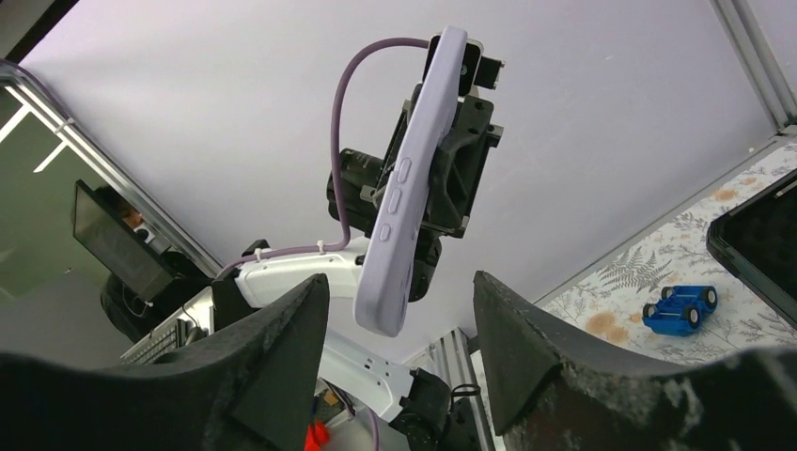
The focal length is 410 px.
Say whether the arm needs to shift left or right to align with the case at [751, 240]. right
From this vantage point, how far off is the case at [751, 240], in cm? 37.1cm
